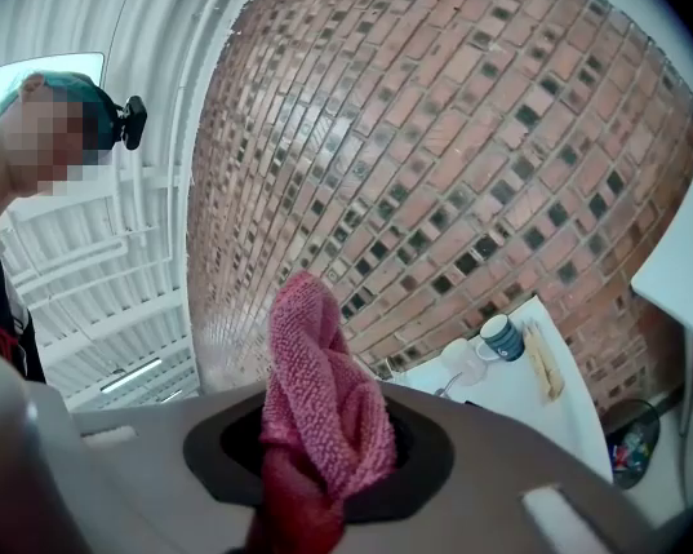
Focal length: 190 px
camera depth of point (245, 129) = 0.66 meters.
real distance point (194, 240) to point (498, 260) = 1.81 meters.
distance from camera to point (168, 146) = 1.06 meters.
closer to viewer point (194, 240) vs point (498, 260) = Point (498, 260).
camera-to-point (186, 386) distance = 3.36 meters.
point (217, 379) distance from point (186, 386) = 2.06 meters.
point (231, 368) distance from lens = 1.79 meters.
